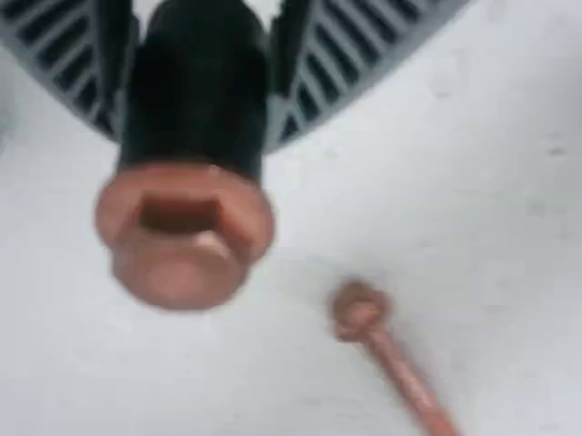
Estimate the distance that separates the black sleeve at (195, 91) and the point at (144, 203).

Approx. 3 cm

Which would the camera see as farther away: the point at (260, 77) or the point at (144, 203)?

The point at (260, 77)

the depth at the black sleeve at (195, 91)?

Approx. 10 cm

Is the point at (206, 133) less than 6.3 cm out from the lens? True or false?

False

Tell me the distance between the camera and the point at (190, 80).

Approx. 11 cm

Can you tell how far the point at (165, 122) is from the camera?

Approx. 10 cm

